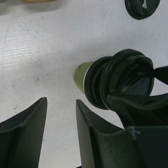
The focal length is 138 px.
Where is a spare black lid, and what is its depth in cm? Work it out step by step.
Location: (142, 7)
Edges: (126, 10), (155, 10)
Apparent size = 155 - 126 = 29 px
Actual size ≈ 7.1 cm
Distance from the camera = focal length * actual size / apparent size = 138 * 7.1 / 29 = 33.8 cm
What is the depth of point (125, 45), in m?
0.344
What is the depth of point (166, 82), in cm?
18.1
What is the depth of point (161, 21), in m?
0.355
